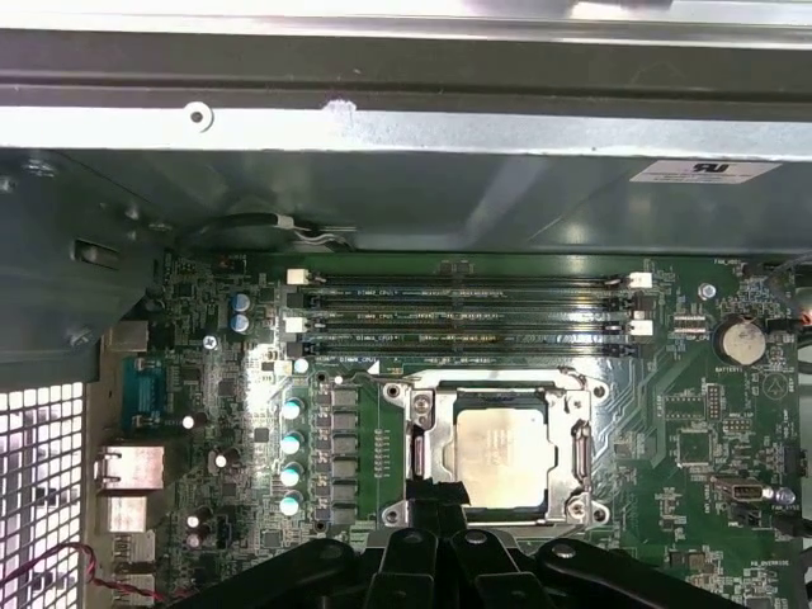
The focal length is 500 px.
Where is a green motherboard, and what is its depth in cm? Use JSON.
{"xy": [311, 364], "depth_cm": 22.9}
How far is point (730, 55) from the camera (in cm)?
8.3
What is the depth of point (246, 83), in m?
0.08
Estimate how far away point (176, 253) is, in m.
0.23
